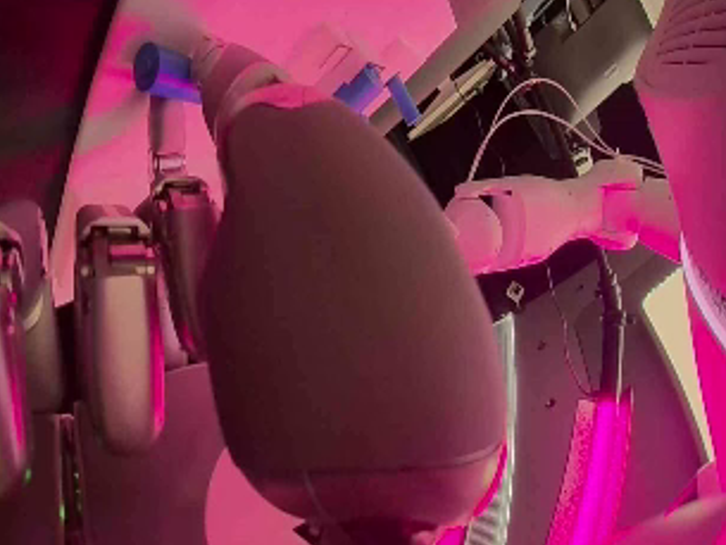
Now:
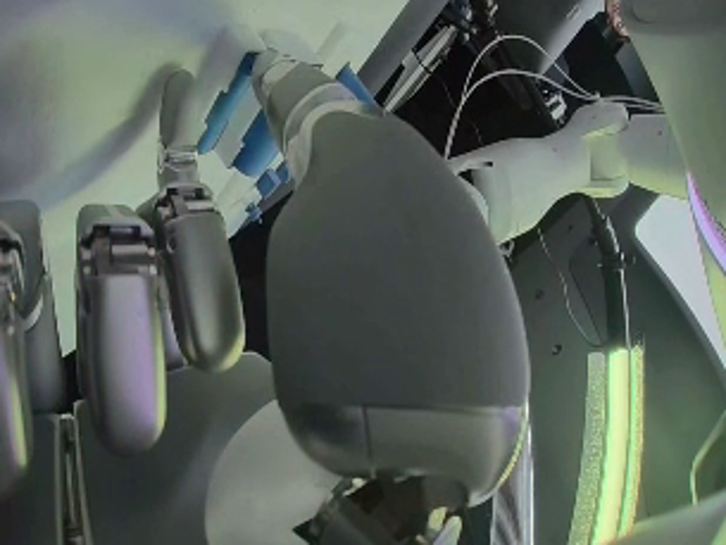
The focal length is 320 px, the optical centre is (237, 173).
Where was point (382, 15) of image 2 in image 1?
[429, 37]
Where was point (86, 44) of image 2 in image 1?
[240, 8]
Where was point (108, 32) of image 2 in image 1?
[254, 4]
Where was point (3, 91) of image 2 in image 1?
[179, 25]
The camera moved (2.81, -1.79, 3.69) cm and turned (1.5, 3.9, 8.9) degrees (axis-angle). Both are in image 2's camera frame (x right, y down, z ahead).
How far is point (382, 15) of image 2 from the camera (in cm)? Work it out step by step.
In image 1: (429, 37)
Lens distortion: too large to triangulate
Estimated depth ≈ 26.9 cm
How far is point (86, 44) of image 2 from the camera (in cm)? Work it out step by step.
In image 1: (240, 8)
Lens distortion: too large to triangulate
Estimated depth ≈ 8.2 cm
